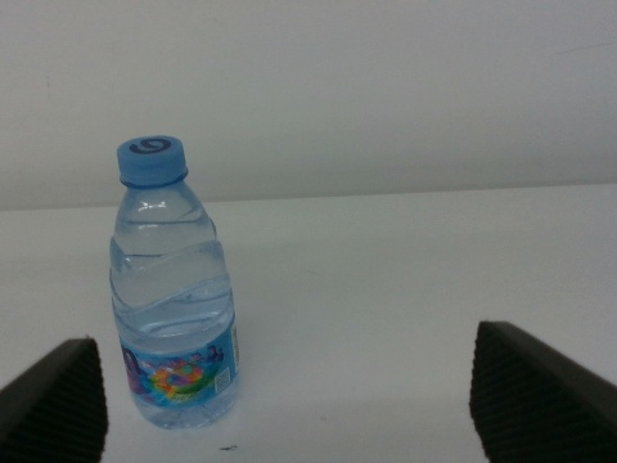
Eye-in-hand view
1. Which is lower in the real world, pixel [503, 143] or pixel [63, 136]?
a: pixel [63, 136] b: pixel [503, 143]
b
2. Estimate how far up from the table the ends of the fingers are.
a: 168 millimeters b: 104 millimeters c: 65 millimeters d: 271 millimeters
a
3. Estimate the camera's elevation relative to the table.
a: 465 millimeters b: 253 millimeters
b
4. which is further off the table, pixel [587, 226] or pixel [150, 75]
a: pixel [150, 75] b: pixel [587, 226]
a
